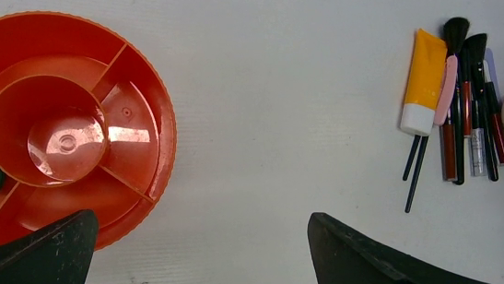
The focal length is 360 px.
1. To extend this photo's scene beyond the gripper, continuing away from the orange-white tube, should I add canvas on the left or right edge?
left
2. Would telling the robot to swing its gripper rightward in the camera frame send it toward it or away from it, with respect to the orange-white tube?
toward it
3. Pushing the orange tub @ (52, 132) from its right side in the image, would it travel toward the middle or the edge of the photo?
the edge
4. Relative to the orange tub @ (52, 132), is the camera's pointing error a leftward one?
no
